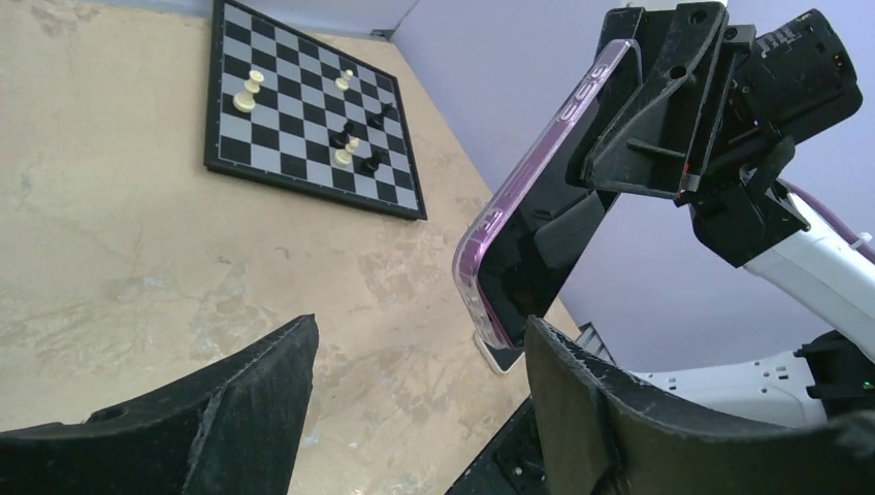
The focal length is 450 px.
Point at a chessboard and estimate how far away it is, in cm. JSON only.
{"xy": [268, 149], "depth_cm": 55.3}
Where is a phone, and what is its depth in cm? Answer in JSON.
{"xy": [526, 237], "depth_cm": 18.1}
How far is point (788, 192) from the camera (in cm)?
34.5
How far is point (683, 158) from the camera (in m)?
0.235
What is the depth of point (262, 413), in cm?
10.0
